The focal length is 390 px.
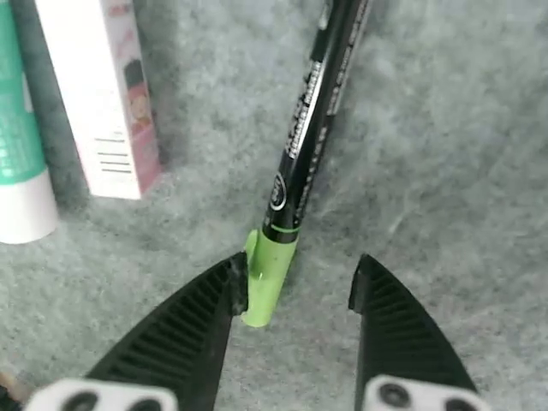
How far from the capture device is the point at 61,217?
0.448 ft

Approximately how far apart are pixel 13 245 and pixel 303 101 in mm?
126

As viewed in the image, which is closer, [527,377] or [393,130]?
[393,130]

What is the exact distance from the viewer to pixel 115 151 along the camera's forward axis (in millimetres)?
104

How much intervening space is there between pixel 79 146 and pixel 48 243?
59 mm

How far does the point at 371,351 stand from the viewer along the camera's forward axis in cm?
8.8

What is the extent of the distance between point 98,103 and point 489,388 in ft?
0.558

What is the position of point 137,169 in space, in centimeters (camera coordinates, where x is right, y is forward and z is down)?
(-4.0, 10.7, -1.0)

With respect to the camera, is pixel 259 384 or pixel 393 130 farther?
pixel 259 384

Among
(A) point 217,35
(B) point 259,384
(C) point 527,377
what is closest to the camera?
(A) point 217,35

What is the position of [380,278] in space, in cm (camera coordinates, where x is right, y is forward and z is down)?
(2.9, 11.3, 2.1)

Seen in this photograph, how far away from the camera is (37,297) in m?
0.161

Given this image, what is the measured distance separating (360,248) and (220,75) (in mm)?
68

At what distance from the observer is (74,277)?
151mm

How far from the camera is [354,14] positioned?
0.087 metres

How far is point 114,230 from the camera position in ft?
0.447

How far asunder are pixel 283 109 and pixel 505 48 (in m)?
0.056

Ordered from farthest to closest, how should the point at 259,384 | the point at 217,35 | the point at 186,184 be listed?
the point at 259,384 > the point at 186,184 > the point at 217,35

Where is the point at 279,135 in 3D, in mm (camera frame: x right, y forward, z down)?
(-1, 111, -20)

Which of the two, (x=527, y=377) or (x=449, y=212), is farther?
(x=527, y=377)

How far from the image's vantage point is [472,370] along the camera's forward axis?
0.149 m

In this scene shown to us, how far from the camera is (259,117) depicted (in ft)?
0.358

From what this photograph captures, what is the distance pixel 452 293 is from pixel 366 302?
0.138 feet
